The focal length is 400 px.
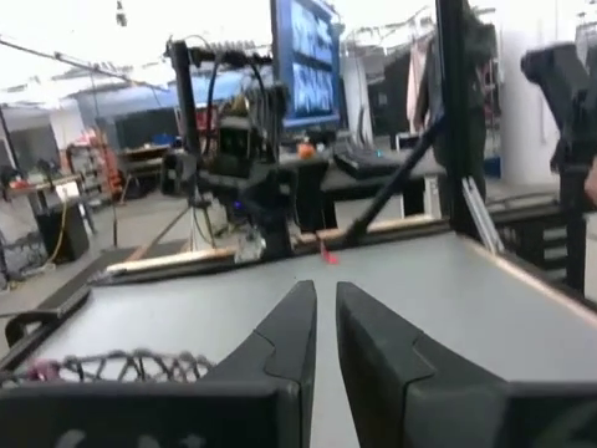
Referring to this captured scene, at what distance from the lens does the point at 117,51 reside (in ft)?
13.141

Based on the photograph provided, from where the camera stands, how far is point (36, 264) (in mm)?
3380

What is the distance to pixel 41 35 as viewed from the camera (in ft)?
12.530

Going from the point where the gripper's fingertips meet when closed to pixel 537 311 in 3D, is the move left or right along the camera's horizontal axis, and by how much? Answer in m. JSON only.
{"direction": "right", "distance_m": 0.223}

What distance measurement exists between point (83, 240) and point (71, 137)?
1241 millimetres

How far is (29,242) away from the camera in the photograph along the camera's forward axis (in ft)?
12.078

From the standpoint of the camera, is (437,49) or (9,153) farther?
(9,153)

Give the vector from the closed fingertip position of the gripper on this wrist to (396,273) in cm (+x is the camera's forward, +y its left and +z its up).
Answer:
(40.8, -11.7, -4.3)

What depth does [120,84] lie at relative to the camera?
410.1cm

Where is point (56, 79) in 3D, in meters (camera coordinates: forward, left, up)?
(3.938, 2.411, 1.444)

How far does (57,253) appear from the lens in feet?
11.137

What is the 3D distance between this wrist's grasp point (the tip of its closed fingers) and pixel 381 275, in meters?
0.424

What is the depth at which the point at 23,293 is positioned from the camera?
9.426ft

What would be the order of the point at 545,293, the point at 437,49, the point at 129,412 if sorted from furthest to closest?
1. the point at 437,49
2. the point at 545,293
3. the point at 129,412

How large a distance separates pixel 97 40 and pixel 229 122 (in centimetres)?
426.5

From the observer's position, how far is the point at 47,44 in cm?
385.9

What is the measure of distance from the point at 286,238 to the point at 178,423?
0.658m

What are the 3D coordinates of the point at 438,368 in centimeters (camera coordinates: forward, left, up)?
(6.1, -2.1, -2.2)

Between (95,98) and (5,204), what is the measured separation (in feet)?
4.423

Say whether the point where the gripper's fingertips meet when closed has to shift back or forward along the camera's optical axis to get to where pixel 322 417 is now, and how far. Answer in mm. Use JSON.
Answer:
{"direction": "forward", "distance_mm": 203}

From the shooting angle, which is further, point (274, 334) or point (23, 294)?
point (23, 294)

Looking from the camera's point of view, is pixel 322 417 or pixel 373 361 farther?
pixel 322 417

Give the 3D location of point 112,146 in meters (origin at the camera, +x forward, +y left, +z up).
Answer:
(4.128, 1.930, 0.806)

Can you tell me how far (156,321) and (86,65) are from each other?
14.179 ft

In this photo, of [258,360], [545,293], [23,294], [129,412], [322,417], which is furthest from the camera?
[23,294]

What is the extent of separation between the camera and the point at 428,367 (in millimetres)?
61

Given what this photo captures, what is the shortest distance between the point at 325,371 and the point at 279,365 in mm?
320
